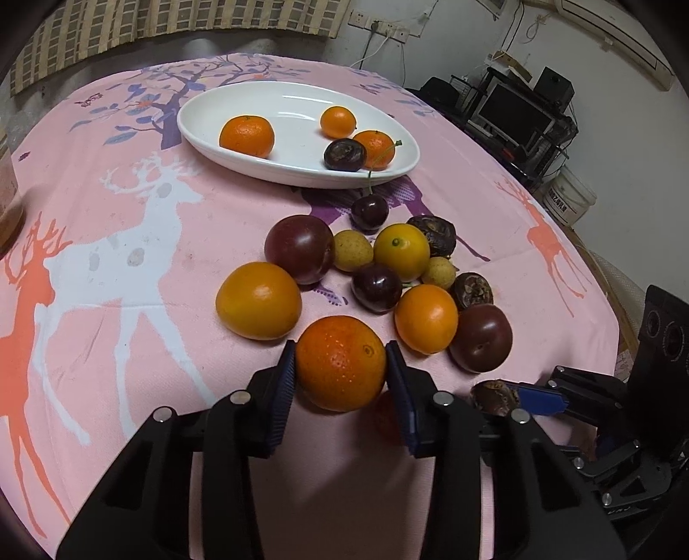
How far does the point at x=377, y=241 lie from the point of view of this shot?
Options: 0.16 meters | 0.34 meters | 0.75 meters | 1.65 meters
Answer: 0.16 meters
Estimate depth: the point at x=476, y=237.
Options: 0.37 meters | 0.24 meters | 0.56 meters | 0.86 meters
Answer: 0.24 meters
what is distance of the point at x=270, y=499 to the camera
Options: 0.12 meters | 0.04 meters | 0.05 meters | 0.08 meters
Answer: 0.08 meters
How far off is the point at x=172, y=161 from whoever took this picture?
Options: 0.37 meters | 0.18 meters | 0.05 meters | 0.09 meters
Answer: 0.18 meters
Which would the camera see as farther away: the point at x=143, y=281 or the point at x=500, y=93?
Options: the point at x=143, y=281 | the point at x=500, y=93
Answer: the point at x=500, y=93
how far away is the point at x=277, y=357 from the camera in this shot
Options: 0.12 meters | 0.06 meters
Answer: 0.12 meters
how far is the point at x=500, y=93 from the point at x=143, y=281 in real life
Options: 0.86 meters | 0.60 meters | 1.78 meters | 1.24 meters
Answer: 1.78 meters
